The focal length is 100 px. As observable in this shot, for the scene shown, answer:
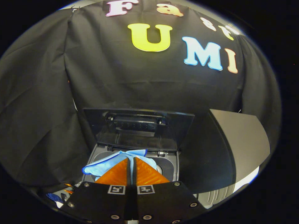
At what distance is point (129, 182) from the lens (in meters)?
0.07

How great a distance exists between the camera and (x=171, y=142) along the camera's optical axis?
0.40m

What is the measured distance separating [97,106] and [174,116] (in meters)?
0.65

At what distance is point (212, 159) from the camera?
0.25 m

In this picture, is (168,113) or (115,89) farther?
(115,89)

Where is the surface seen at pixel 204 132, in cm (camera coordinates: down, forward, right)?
(9.0, 36.7, 22.6)

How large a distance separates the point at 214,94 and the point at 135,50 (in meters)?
0.81

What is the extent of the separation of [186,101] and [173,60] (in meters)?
0.41

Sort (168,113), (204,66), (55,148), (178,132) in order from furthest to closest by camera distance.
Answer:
(204,66) → (55,148) → (178,132) → (168,113)

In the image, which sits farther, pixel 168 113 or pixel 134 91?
pixel 134 91

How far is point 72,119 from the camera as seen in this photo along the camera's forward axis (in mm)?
639

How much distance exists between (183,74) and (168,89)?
7.52 inches

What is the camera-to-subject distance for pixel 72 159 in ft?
2.14

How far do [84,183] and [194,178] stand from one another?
0.43 metres

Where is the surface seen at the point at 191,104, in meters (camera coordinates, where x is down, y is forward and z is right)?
(-0.078, 0.873, 0.382)

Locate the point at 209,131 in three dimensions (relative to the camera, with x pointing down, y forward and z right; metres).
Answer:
(0.080, 0.329, 0.226)

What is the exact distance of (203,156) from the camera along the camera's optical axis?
0.32 m

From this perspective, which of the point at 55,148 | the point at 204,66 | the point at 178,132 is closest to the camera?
the point at 178,132

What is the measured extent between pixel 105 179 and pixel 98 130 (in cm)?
33.7

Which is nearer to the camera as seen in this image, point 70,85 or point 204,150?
point 204,150

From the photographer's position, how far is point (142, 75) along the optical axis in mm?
718

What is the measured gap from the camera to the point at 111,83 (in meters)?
0.69

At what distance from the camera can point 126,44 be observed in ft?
1.84
